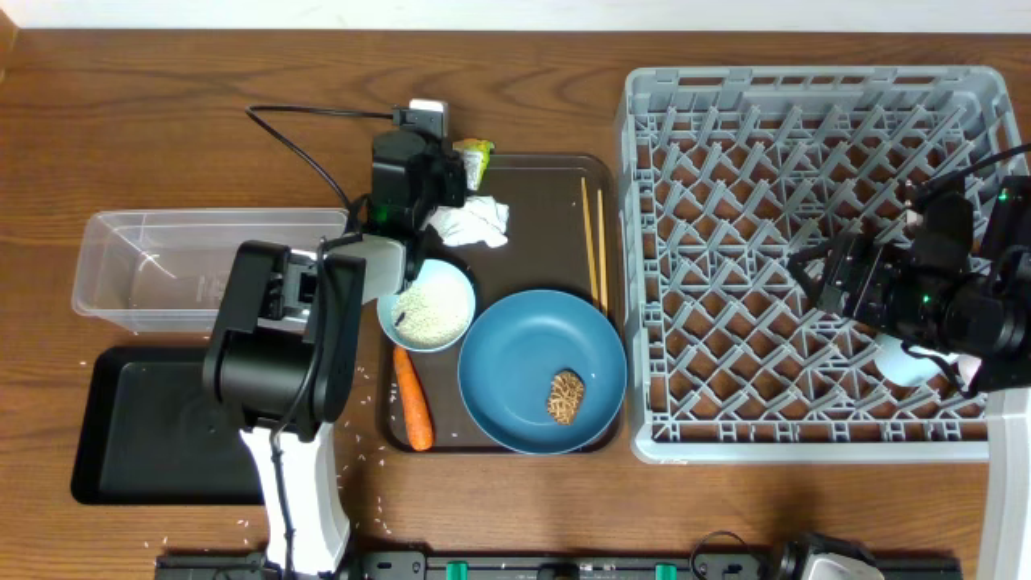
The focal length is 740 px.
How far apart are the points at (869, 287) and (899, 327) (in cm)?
4.0
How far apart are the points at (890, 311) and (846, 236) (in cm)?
6.8
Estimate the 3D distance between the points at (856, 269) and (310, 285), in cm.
43.3
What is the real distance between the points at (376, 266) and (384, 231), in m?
0.13
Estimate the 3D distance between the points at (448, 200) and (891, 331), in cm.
51.9
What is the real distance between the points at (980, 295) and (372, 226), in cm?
56.0
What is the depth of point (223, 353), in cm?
52.9
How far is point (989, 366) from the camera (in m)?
0.45
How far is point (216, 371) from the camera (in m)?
0.52
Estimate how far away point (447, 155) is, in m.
0.88
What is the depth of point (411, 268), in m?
0.76
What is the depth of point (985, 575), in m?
0.42
